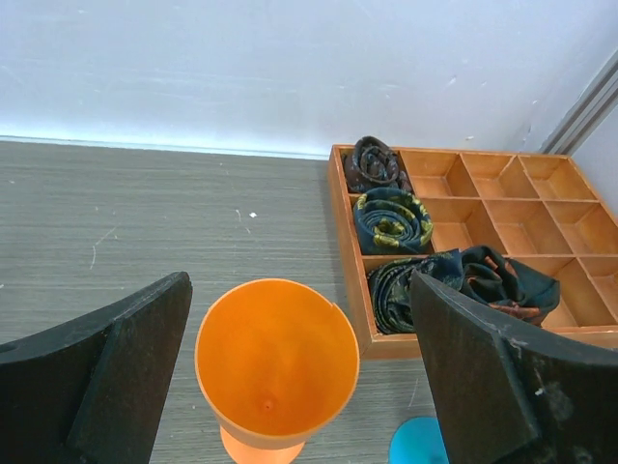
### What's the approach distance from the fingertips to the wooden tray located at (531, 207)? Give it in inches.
Still 9.8 inches.

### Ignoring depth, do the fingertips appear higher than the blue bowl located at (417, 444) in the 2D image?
Yes.

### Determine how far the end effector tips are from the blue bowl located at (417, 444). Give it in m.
The gap is 0.256 meters.

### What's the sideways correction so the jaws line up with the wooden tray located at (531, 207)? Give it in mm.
About 287 millimeters to the right.

